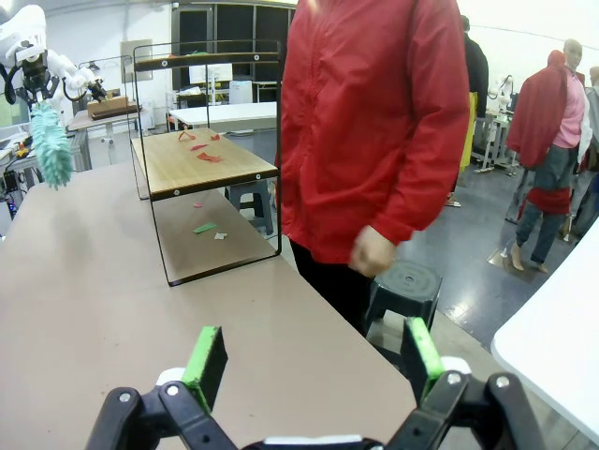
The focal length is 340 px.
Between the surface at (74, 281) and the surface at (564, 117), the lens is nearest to the surface at (74, 281).
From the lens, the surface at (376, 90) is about 0.51 m away.
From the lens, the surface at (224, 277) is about 0.55 m away.
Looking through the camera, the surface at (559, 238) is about 2.43 m away.
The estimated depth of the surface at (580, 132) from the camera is 1.51 m.
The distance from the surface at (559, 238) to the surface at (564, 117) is 1.40 m.
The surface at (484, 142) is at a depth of 4.28 m.
